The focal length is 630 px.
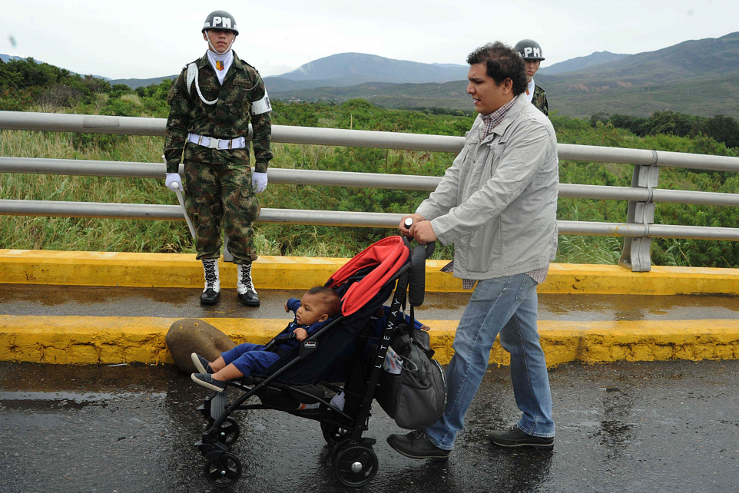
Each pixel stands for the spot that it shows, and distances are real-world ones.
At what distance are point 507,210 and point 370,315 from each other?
2.79ft

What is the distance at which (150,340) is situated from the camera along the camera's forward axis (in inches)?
158

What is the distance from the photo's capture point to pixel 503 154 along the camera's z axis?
3.02 meters

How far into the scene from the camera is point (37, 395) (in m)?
3.55

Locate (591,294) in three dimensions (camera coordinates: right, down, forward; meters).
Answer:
(2.00, 0.43, 5.66)

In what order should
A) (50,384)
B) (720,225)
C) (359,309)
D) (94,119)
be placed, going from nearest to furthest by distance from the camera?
(359,309) < (50,384) < (94,119) < (720,225)

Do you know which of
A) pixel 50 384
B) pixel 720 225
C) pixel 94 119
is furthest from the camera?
pixel 720 225

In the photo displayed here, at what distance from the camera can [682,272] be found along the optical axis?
593 centimetres

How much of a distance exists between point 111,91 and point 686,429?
72.7 ft

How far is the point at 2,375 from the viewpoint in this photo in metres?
3.76

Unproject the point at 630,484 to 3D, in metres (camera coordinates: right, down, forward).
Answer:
(1.26, 1.15, 3.02)

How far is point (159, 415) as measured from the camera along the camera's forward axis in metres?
3.41

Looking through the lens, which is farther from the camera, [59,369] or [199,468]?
[59,369]

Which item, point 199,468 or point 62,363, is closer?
point 199,468

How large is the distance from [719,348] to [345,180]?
3125 millimetres

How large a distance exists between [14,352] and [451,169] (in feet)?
9.61

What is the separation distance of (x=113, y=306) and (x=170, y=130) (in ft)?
4.51

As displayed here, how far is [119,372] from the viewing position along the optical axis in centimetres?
392

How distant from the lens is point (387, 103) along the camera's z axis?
61008 millimetres

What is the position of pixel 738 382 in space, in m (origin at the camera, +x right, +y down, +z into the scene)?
(2.52, 0.93, 4.28)

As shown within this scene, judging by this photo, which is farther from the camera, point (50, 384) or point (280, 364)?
point (50, 384)

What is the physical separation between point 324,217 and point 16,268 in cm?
250

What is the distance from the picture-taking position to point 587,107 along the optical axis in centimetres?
7163
